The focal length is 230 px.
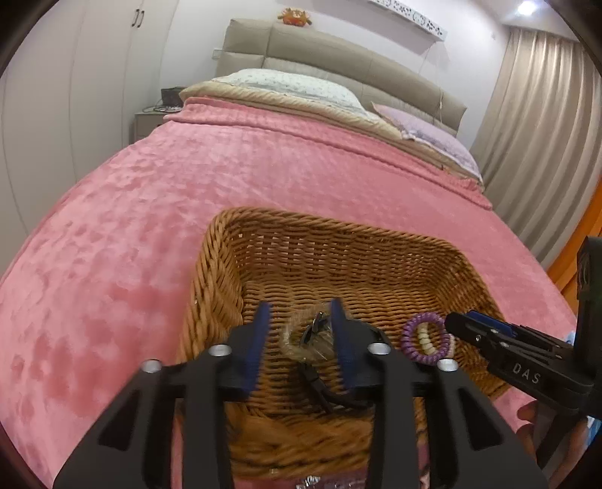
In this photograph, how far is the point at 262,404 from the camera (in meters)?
0.129

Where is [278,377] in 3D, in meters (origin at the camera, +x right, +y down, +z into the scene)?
(-0.016, 0.091, 0.147)

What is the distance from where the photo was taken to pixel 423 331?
0.183 m

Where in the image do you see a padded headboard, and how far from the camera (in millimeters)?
[339, 53], 1070 millimeters

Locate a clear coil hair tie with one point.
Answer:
[292,340]

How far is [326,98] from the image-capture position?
85.9 centimetres

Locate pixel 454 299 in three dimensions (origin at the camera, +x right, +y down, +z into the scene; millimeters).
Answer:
(186, 62, 230)

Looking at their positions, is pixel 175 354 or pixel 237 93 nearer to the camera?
pixel 175 354

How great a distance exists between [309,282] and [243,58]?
1.501m

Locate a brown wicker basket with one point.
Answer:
(339, 241)

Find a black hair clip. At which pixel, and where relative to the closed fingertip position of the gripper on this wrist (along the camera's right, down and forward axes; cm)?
(314, 327), offset (0.9, 1.8, 1.7)

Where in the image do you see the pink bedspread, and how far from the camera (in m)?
[151, 211], 0.243 m

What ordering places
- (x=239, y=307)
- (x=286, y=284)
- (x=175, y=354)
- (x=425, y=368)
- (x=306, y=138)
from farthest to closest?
(x=306, y=138) → (x=286, y=284) → (x=239, y=307) → (x=175, y=354) → (x=425, y=368)

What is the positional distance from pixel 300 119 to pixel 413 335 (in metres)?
0.896

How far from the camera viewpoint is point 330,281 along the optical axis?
0.227 meters

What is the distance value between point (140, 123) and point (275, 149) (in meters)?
1.247

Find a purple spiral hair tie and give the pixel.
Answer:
(408, 339)

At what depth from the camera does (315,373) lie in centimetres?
14.6

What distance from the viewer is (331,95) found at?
86.6 cm

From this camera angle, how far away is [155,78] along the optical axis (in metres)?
1.079

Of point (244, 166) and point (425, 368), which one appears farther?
point (244, 166)

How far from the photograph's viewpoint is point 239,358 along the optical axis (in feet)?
0.241

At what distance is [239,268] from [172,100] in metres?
1.708
